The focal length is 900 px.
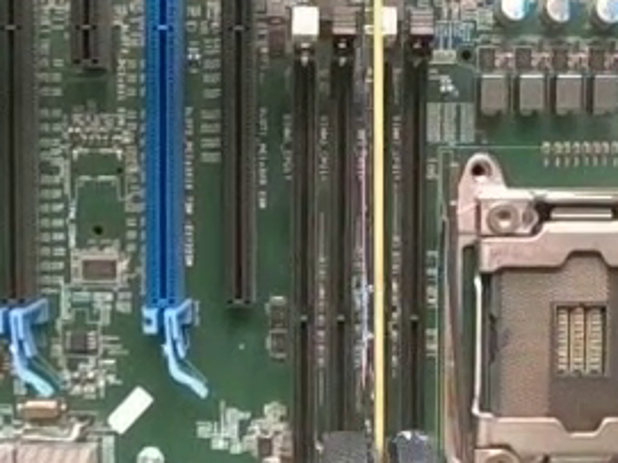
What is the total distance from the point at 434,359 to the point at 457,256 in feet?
0.10

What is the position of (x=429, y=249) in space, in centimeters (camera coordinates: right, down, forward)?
(3.4, 0.5, 25.3)

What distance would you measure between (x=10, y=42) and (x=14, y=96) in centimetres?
1.5

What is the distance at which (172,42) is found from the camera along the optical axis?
0.783ft

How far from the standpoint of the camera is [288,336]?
0.26 m

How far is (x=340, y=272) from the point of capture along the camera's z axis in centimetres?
25.2

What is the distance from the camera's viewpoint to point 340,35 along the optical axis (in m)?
0.23

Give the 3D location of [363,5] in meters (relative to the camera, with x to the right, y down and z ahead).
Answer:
(0.015, -0.063, 0.246)

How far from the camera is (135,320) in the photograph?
255mm

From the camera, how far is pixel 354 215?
0.821ft

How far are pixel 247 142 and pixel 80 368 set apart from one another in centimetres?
8.0

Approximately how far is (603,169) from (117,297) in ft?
0.46

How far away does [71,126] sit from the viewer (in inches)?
9.84

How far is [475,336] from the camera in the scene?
253 mm

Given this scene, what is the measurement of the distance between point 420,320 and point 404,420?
0.03 metres

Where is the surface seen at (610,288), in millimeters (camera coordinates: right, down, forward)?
(84, 16, 251)

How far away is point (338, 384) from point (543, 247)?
0.224ft

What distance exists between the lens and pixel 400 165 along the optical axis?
0.25 meters
